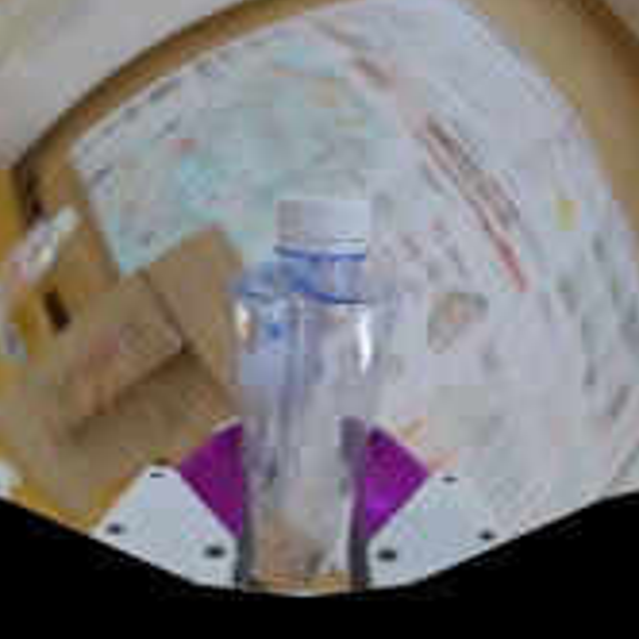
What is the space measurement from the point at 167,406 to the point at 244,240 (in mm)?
309

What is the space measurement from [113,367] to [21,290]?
0.684 ft

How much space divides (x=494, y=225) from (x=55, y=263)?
2.999ft

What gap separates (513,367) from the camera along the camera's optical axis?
610 mm

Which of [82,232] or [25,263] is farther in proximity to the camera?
[82,232]

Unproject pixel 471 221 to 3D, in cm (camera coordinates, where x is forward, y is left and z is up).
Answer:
(59.6, -30.2, 18.7)

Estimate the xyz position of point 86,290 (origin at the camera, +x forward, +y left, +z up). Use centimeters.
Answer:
(55.4, 46.4, 4.8)

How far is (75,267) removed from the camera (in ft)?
1.81

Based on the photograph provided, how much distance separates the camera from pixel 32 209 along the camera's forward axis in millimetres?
540

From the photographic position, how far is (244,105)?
0.56 metres

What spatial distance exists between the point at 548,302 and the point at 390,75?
1.990 feet

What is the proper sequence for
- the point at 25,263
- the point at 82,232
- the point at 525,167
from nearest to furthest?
1. the point at 25,263
2. the point at 82,232
3. the point at 525,167

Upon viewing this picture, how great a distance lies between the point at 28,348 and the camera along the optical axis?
0.41 meters

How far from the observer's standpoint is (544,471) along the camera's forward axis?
0.63 m

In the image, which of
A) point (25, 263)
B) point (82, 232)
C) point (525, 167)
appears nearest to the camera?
point (25, 263)

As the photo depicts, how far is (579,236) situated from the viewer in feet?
2.04

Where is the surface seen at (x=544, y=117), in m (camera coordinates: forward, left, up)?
(0.610, -0.610, 0.513)

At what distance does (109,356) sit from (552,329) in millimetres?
817

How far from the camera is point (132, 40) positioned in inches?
17.12

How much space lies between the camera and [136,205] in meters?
0.55

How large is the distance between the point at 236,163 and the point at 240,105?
0.14m

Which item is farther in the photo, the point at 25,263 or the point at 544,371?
the point at 544,371

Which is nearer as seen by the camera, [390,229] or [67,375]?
[67,375]
